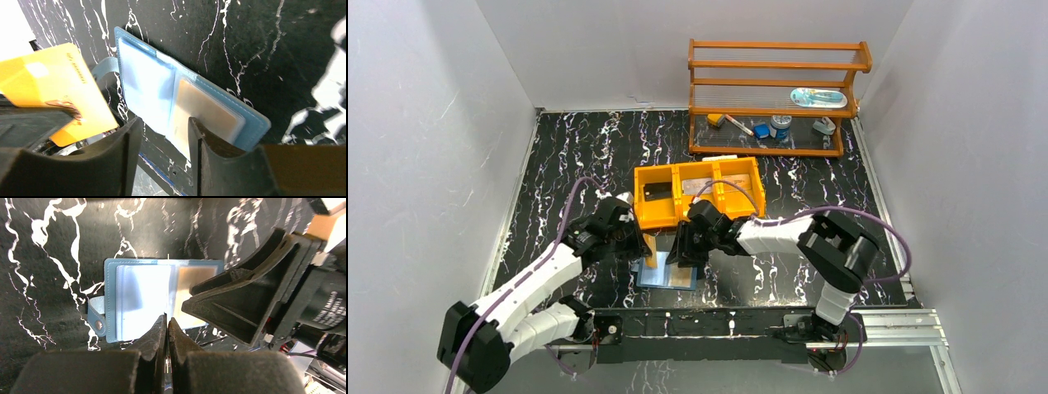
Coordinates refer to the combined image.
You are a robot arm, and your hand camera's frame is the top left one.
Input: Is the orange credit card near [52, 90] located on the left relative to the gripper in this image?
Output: yep
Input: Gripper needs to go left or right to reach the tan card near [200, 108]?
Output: right
